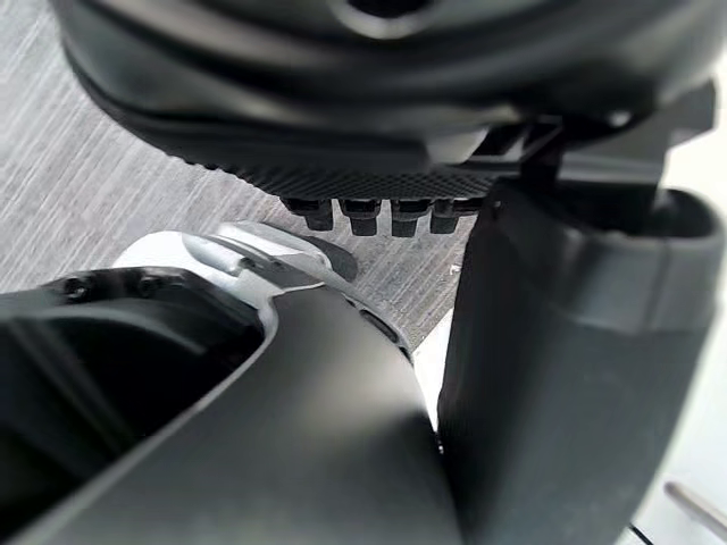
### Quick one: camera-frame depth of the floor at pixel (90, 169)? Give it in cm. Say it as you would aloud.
fifty-four centimetres

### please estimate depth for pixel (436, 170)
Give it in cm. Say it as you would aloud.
seven centimetres

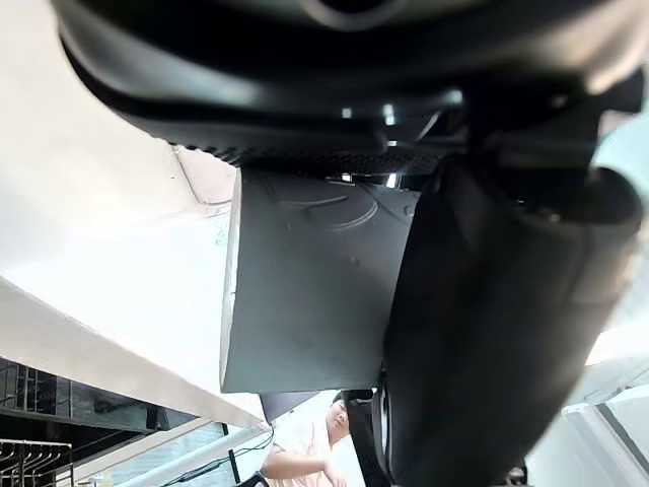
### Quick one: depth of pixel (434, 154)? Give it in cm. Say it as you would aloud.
six centimetres

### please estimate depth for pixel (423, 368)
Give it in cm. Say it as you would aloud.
six centimetres

